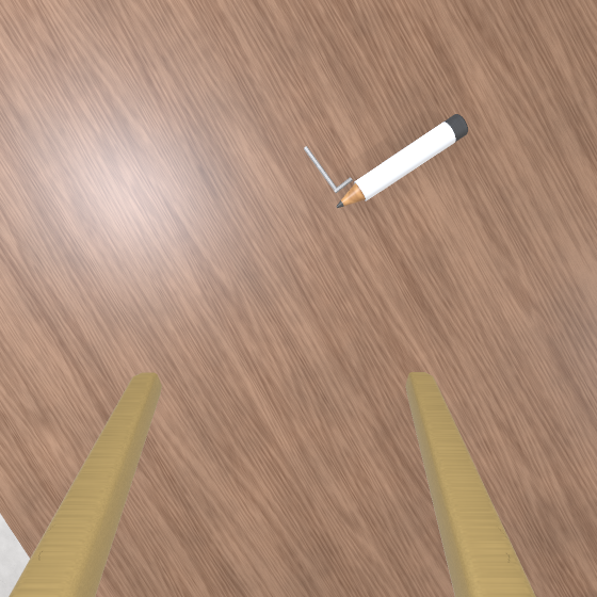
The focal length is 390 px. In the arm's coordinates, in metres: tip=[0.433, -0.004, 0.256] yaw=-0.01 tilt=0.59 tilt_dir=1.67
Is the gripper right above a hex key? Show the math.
Hex key: at (324, 173)
Going straight down, the gripper lands at: (317, 292)
Offset right in the image ≈ 0.005 m
Offset up in the image ≈ 0.092 m
Image right, in the arm's axes = (cos(yaw), sin(yaw)) = (cos(-0.01), sin(-0.01)) = (1.000, -0.010)
Image up, in the arm's axes = (-sin(yaw), cos(yaw)) = (0.010, 1.000)
Move = offset right × image right + offset up × image up = 0.005 × (1.000, -0.010) + 0.092 × (0.010, 1.000) = (0.006, 0.092) m
Target = tip + move = (0.433, -0.004) + (0.006, 0.092) = (0.439, 0.088) m
Length of the move = √(0.006² + 0.092²) = 0.092 m
Lined up (within 0.02 m)? 0.092 ≥ 0.02, so no
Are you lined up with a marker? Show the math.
Marker: at (406, 160)
Going straight down, the gripper lands at: (317, 292)
Offset right in the image ≈ 0.065 m
Offset up in the image ≈ 0.097 m
Image right, in the arm's axes = (cos(yaw), sin(yaw)) = (cos(-0.01), sin(-0.01)) = (1.000, -0.010)
Image up, in the arm's axes = (-sin(yaw), cos(yaw)) = (0.010, 1.000)
Move = offset right × image right + offset up × image up = 0.065 × (1.000, -0.010) + 0.097 × (0.010, 1.000) = (0.066, 0.096) m
Target = tip + move = (0.433, -0.004) + (0.066, 0.096) = (0.499, 0.092) m
Length of the move = √(0.066² + 0.096²) = 0.116 m
Lined up (within 0.02 m)? 0.116 ≥ 0.02, so no
